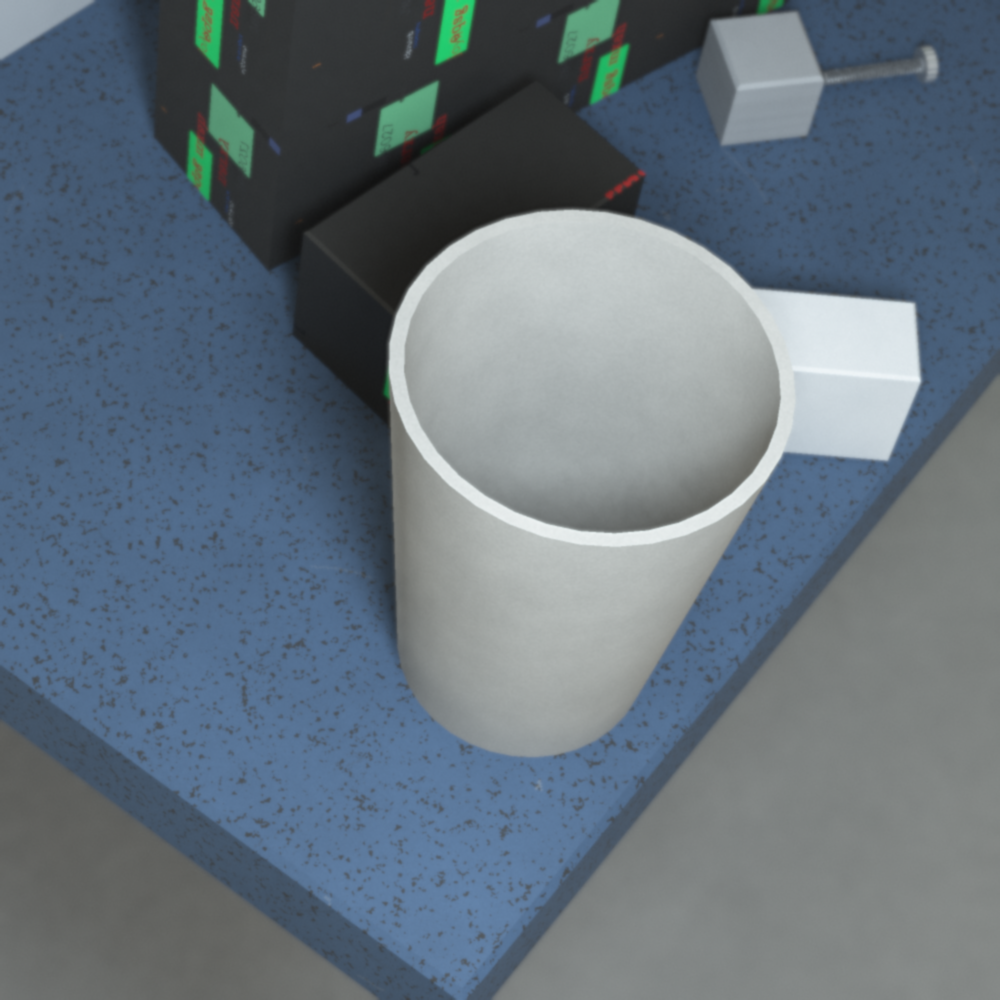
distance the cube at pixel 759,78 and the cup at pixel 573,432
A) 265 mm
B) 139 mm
B
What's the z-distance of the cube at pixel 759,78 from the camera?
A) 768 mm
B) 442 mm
A
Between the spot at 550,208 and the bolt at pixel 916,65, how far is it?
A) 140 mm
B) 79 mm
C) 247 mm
A
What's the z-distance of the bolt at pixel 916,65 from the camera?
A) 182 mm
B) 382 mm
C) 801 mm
C
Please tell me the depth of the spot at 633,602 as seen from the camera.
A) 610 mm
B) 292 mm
A
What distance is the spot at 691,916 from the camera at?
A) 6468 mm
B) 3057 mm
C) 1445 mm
C
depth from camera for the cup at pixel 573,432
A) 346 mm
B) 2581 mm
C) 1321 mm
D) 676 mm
D
